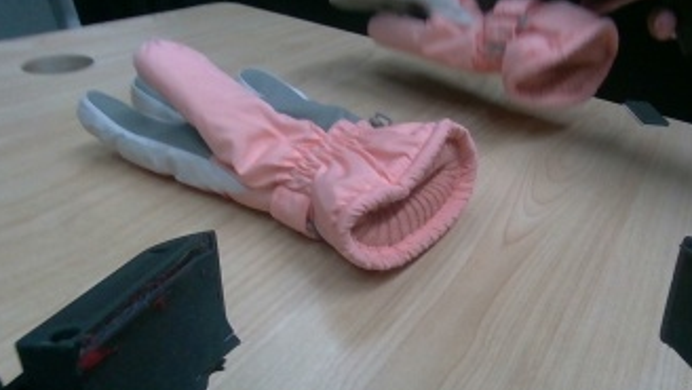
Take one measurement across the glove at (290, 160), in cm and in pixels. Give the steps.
Real span ≈ 21.3 cm
Edge pixels: (80, 101), (462, 209)
Apparent span = √((462 - 80)² + (209 - 101)²) = 397 px
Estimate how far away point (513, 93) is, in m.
0.297
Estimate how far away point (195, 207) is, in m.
0.233
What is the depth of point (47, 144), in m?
0.271
